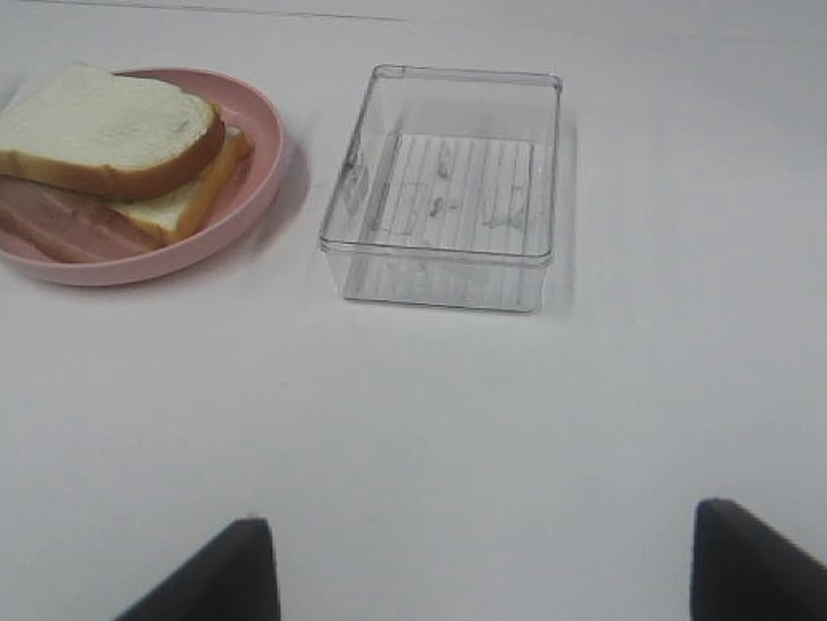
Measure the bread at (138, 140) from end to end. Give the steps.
True span ≈ 13.0 cm
Endpoints: (4, 112), (214, 156)
Span in the image = √((214 − 4)² + (156 − 112)²) = 215 px
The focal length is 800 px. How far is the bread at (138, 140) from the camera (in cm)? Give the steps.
Distance from the camera = focal length × true span / span in the image = 800 × 13.0 / 215 = 48.4 cm
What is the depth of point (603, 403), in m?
0.431
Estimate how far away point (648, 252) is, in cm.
50.7
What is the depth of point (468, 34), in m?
0.674
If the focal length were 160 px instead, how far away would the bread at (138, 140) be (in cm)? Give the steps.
Distance from the camera = focal length × true span / span in the image = 160 × 13.0 / 215 = 9.7 cm
